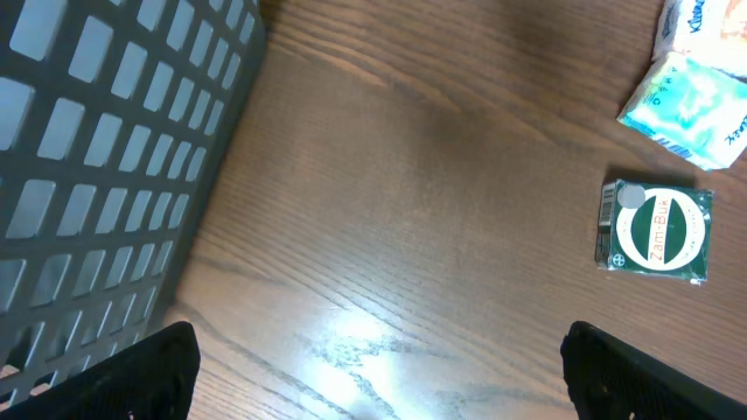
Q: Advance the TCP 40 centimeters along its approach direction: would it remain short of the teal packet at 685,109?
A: No
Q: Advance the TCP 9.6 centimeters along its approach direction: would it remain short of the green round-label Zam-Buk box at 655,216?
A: Yes
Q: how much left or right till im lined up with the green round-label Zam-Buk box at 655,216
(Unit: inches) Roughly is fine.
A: Right: 8 inches
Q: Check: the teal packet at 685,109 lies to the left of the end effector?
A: No
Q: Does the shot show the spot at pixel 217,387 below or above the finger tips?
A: Below
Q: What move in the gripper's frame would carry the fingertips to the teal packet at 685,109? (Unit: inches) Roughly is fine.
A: Right: 8 inches, then up: 1 inch, then forward: 7 inches
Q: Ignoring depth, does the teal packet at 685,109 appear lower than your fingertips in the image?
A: No
